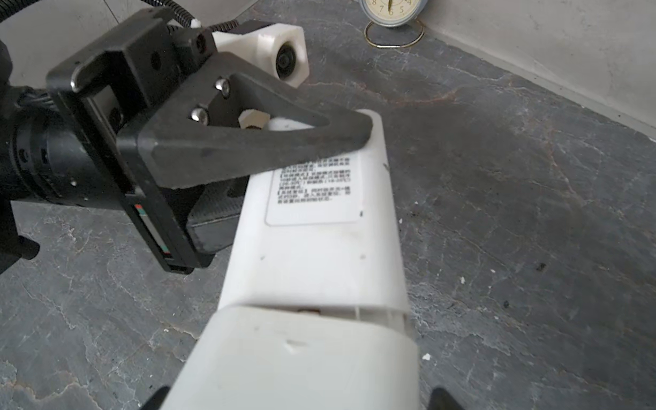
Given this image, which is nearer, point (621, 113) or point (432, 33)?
point (621, 113)

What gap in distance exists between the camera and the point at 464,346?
0.978 feet

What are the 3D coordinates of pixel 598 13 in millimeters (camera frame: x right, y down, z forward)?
(256, -171, 358)

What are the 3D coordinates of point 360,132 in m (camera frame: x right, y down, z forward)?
(0.011, -0.025, 0.135)

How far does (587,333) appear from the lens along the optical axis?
0.963ft

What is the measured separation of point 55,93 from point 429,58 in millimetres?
423

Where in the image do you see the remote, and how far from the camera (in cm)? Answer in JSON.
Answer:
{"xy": [311, 259], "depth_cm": 10.5}

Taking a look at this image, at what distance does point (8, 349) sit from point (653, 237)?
599mm

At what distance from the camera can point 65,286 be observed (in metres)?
0.364

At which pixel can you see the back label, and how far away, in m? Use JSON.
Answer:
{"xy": [315, 190], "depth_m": 0.124}

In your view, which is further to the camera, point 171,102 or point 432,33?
point 432,33

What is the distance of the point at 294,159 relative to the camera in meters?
0.131

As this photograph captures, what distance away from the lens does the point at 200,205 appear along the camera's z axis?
15.0 centimetres

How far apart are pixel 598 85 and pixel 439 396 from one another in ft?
1.421

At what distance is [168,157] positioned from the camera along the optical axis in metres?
0.122

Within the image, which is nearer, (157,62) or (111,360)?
(157,62)

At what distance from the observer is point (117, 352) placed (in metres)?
0.325

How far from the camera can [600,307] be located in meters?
0.301

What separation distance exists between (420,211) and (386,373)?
0.289 meters
